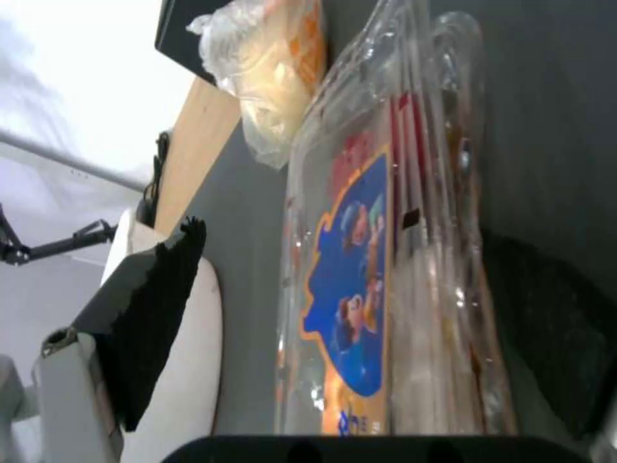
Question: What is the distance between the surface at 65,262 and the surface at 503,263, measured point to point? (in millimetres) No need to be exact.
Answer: 1333

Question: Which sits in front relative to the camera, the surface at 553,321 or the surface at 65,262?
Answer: surface at 553,321

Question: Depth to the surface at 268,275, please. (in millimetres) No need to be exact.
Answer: 248

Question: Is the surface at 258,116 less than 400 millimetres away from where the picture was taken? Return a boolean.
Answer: true

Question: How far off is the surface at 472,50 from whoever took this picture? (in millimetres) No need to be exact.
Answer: 139

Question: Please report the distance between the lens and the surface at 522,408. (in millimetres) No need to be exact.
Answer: 105

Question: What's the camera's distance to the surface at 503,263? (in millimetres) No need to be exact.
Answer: 101

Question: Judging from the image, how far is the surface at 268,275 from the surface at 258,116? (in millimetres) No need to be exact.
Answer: 91

